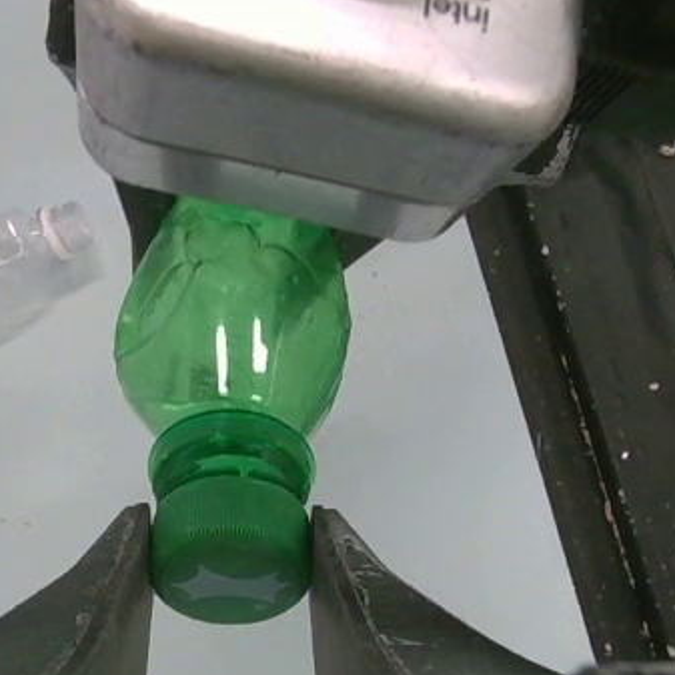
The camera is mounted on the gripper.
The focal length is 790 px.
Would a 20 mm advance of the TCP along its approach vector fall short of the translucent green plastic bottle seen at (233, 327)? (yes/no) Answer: yes
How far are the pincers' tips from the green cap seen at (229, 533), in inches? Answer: 0.7
